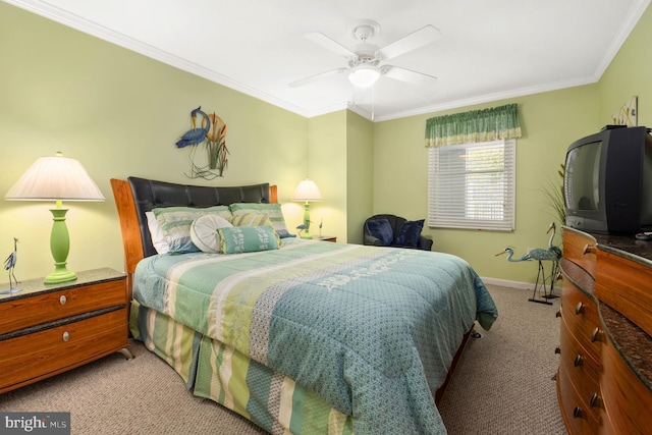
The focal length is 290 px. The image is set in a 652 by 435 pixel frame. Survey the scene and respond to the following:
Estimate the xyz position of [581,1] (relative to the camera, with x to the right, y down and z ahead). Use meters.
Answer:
(1.85, -1.56, 2.08)

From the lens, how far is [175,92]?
290 centimetres

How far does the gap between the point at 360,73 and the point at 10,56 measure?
98.1 inches

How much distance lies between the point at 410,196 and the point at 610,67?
2562 millimetres

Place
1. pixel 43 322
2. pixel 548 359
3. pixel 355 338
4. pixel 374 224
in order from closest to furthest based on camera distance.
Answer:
pixel 355 338 < pixel 43 322 < pixel 548 359 < pixel 374 224

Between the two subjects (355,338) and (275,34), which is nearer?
(355,338)

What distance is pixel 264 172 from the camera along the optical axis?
385 cm

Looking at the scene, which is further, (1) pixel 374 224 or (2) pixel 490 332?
(1) pixel 374 224

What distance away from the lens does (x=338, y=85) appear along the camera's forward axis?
350 centimetres

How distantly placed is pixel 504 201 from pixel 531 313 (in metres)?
1.52

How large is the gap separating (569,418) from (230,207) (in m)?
2.99

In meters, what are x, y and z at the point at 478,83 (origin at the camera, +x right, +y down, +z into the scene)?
(1.85, -1.63, 3.48)

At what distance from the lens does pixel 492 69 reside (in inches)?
123

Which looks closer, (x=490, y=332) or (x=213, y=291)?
(x=213, y=291)

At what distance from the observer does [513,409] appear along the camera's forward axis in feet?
5.32

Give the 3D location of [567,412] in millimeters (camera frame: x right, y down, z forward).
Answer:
(1213, 975, 1440)

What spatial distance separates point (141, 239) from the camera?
8.27 ft

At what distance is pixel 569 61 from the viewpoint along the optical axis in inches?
117

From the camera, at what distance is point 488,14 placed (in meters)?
2.22

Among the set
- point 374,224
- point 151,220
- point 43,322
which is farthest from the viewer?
point 374,224

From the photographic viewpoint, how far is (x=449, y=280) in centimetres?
177

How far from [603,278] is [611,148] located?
802mm

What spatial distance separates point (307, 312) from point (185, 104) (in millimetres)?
2724
